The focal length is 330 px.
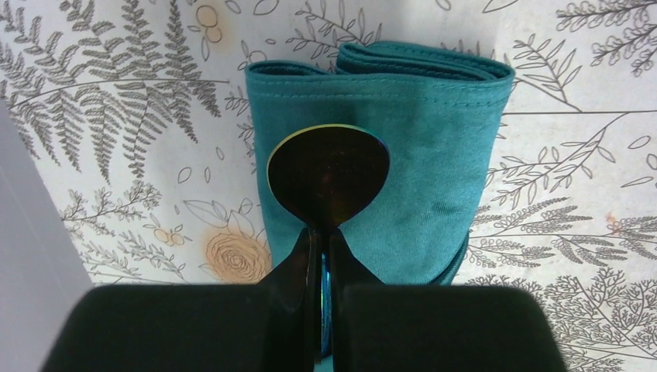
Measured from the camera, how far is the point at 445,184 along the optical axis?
117mm

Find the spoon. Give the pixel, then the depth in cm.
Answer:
(327, 174), 11.5 cm

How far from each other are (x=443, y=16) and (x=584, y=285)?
0.435 feet

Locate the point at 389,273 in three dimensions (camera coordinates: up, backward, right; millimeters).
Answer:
(-35, -139, 25)

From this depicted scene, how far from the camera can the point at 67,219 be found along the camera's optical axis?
204mm

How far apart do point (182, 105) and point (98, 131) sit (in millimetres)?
54

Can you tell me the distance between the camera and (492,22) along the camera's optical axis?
10.8 centimetres

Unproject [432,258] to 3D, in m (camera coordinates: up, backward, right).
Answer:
(-0.028, -0.134, 0.041)

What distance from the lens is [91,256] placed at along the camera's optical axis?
218mm

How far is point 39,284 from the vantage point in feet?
0.78

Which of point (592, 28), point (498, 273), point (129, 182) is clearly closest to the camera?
point (592, 28)

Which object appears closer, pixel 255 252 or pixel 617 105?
pixel 617 105

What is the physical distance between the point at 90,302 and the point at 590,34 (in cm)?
14.1

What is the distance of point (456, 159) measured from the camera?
0.369 ft

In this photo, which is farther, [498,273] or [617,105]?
[498,273]

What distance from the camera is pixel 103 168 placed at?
177 mm

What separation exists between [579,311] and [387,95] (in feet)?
0.47

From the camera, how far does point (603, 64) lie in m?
0.11
